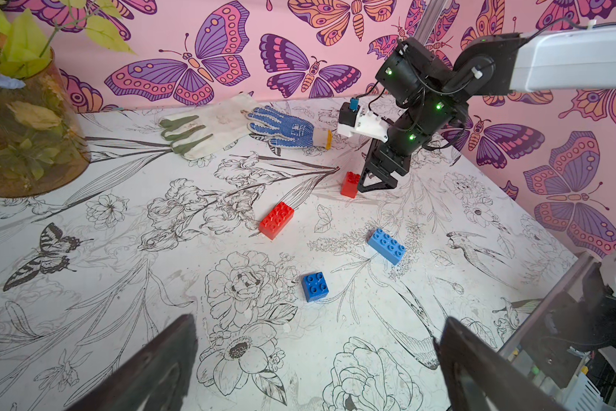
The long red brick at (276, 220) is to the right of the end effector, true?
[A] No
[B] Yes
A
Estimate how far the short red brick at (350, 184) sits to the left or right of the gripper tips.
[A] right 6.1cm
[B] left 6.1cm
A
By how much, and which way, is the short blue brick at (316, 287) off to the side of the gripper?
Left 0.9cm.
